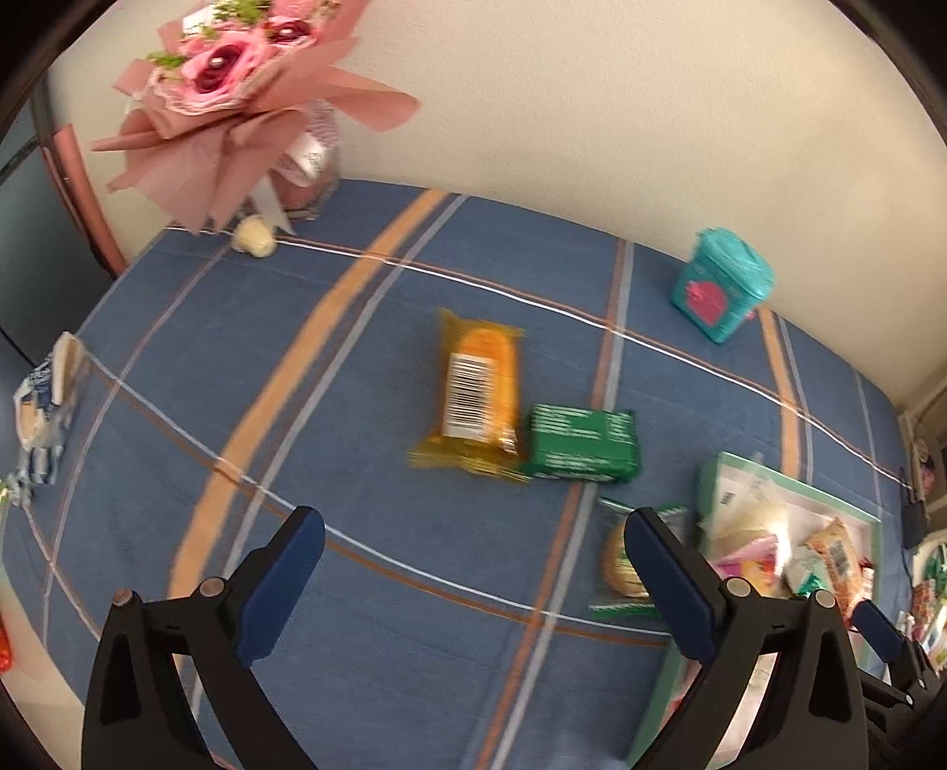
Would you say the green pack at (586, 445) is wider than 2 cm?
=> Yes.
what is distance of the green pack at (586, 445) to the camera
[cm] Leave out the unit.
=> 21.6
